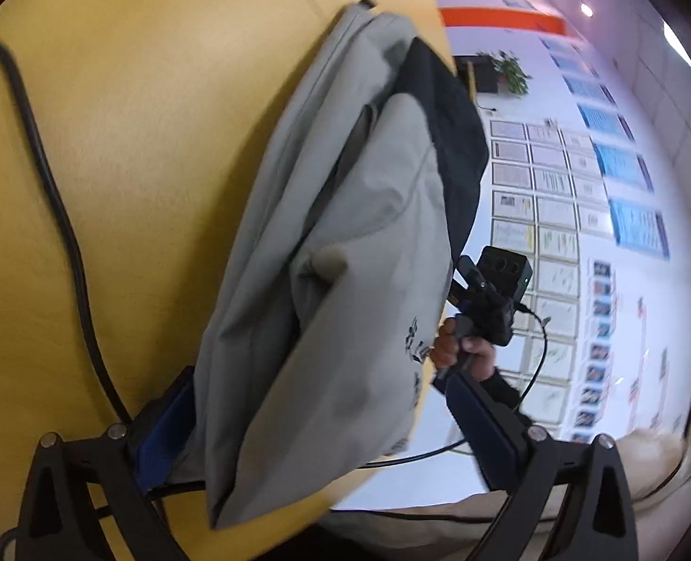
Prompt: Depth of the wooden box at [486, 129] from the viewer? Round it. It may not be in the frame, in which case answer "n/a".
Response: n/a

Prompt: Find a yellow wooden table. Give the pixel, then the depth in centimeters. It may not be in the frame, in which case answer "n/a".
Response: [128, 154], 7 cm

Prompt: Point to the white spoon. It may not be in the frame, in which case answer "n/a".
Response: n/a

